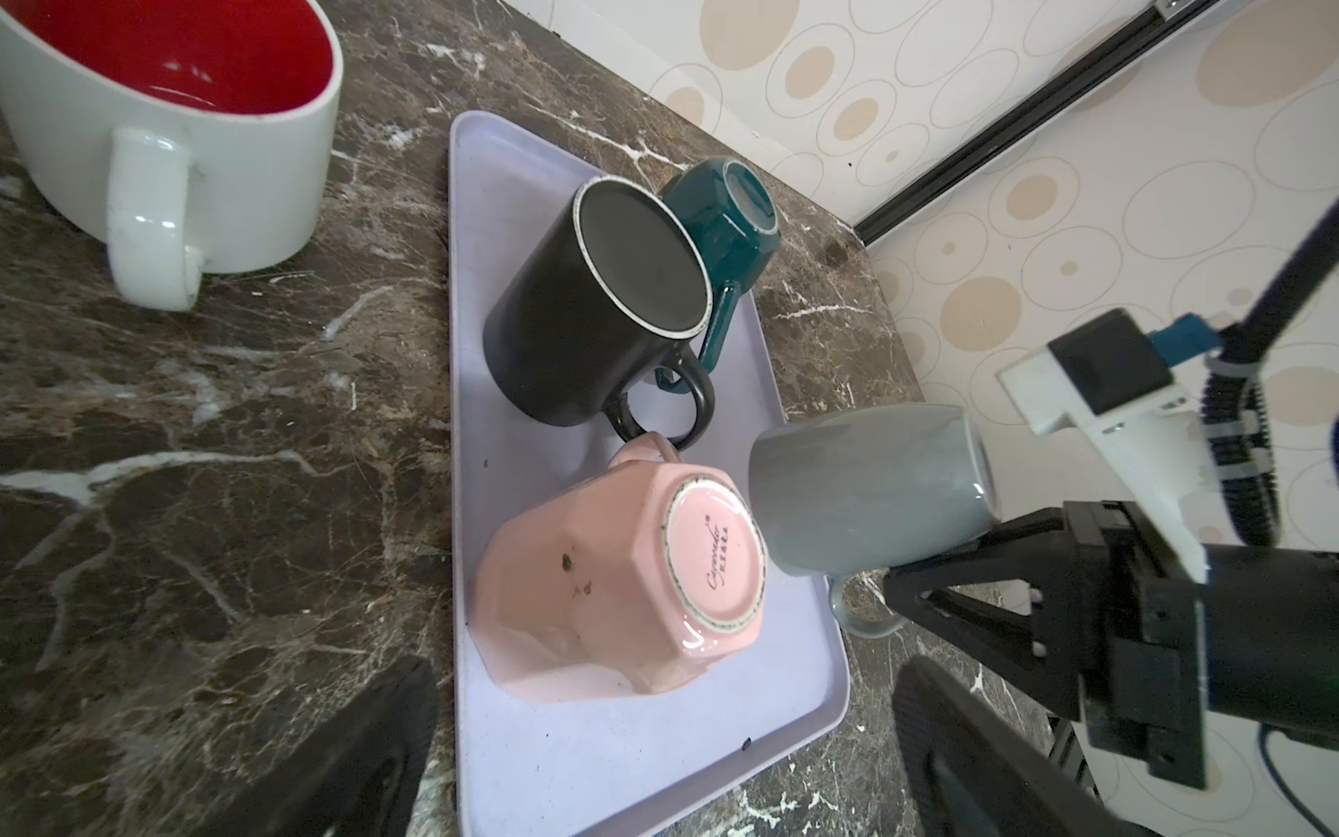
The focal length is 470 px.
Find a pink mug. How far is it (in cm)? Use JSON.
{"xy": [616, 579], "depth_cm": 14.0}
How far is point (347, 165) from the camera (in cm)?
24.2
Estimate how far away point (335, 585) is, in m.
0.179
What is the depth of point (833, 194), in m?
0.735
